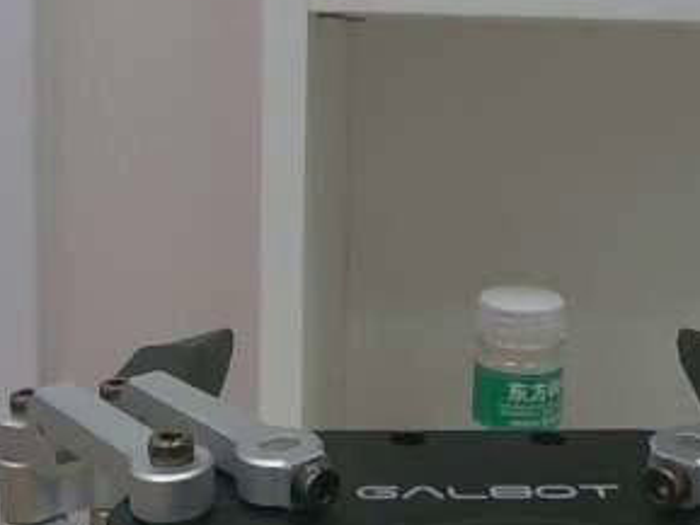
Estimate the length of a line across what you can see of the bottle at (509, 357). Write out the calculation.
Physical size ≈ 3.9 cm
Edges: (476, 356), (563, 359)
Apparent size = √((563 − 476)² + (359 − 356)²) = 87 px
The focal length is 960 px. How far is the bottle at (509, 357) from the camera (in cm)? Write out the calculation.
Distance from the camera = focal length × physical size ÷ apparent size = 960 × 3.9 ÷ 87 = 43.0 cm
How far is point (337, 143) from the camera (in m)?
0.548
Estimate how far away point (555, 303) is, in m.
0.423
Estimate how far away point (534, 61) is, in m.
0.622
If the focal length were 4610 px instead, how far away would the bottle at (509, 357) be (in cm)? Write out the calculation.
Distance from the camera = focal length × physical size ÷ apparent size = 4610 × 3.9 ÷ 87 = 206.7 cm
